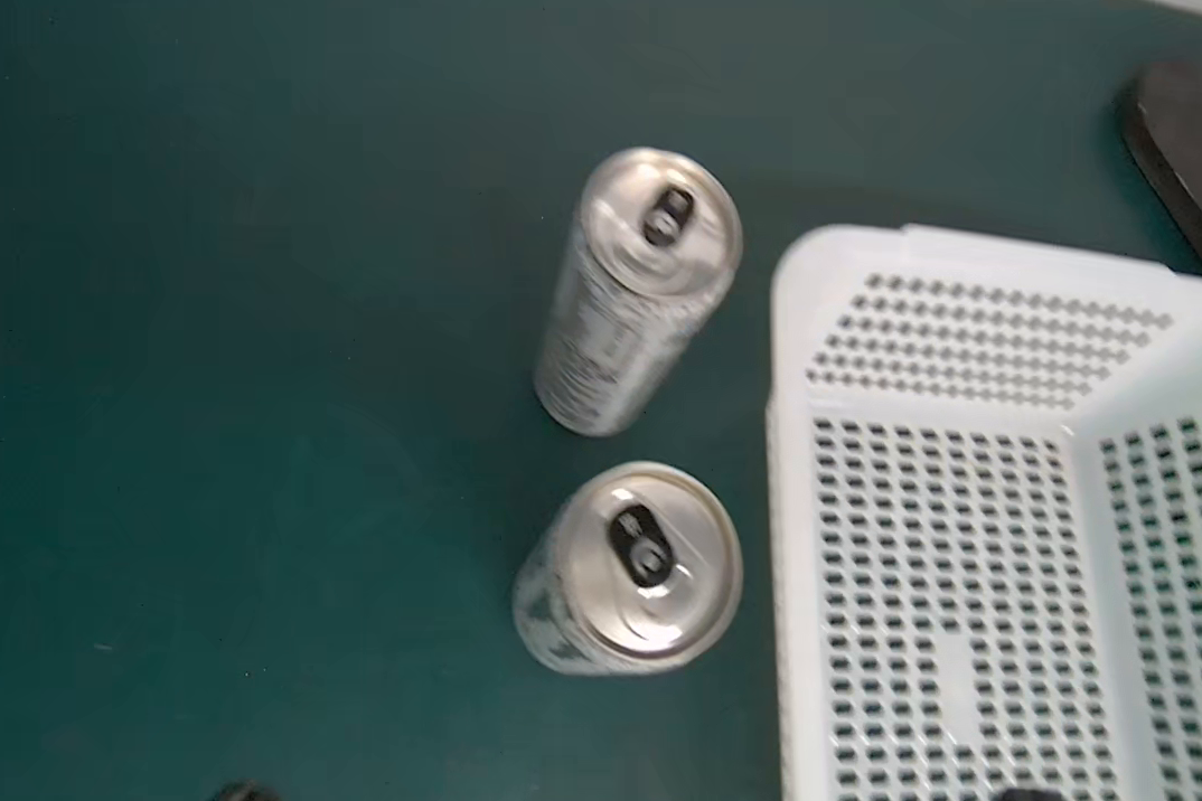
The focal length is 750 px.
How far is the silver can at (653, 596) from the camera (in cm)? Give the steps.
Actual size ~ 5.8 cm
Endpoints: (553, 521), (714, 642)
Size in pixels = sqrt((714 - 553)**2 + (642 - 521)**2) = 201 px
Depth = focal length * actual size / size in pixels = 750 * 5.8 / 201 = 21.6 cm
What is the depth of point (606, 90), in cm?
42.5
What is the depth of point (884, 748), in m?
0.351
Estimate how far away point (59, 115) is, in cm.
35.2
